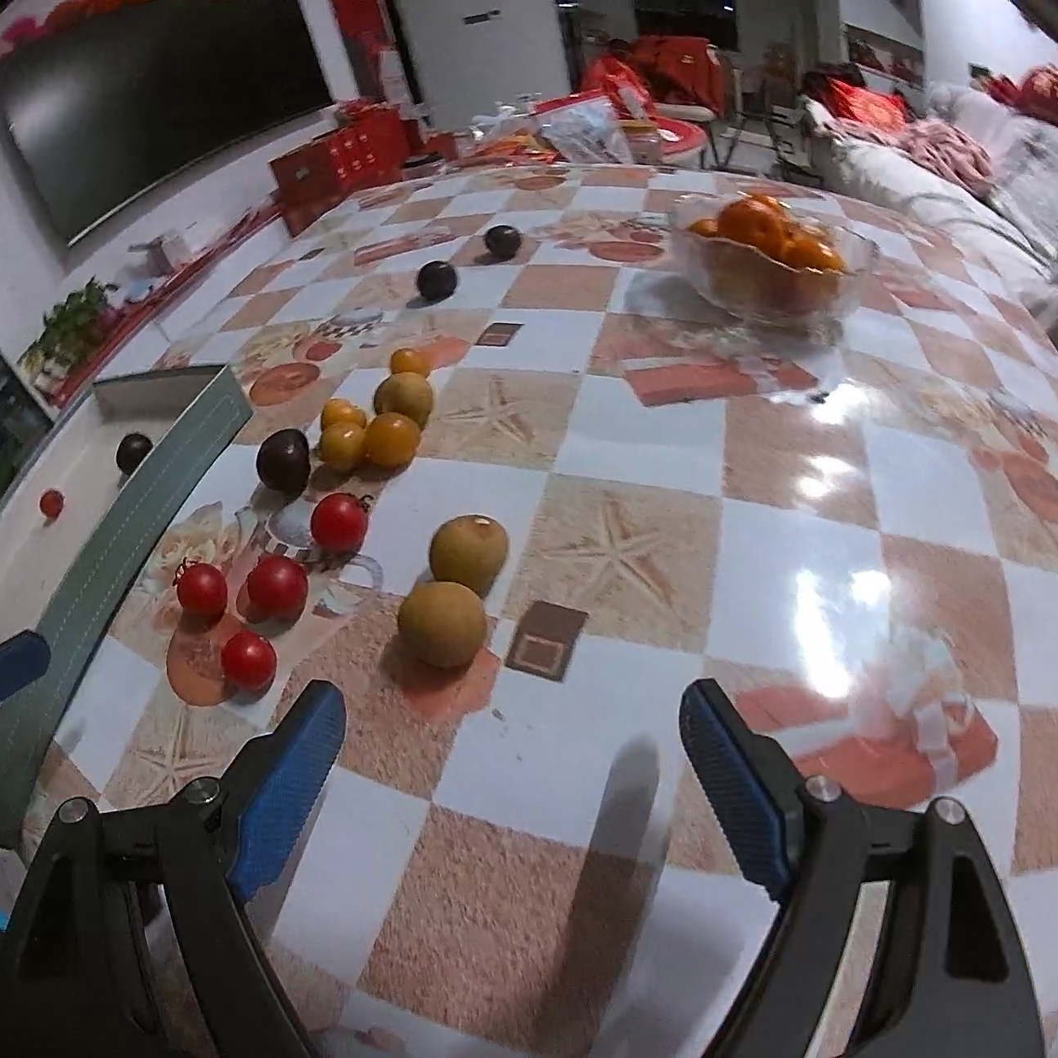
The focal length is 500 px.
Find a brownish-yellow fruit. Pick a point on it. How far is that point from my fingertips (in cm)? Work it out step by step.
Where the fingertips would meet: at (514, 694), depth ≈ 12.9 cm
Brownish-yellow fruit: at (443, 615), depth ≈ 14.0 cm
Forward = object depth − fingertip depth = 14.0 − 12.9 = 1.1 cm
Right of the fingertips ≈ -2.0 cm
Down from the fingertips ≈ -2.0 cm
Distance = √(forward² + right² + down²) = √(1.1² + (-2.0)² + (-2.0)²) = 3.0 cm
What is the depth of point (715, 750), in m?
0.09
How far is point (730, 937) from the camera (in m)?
0.10
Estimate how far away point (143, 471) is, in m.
0.19
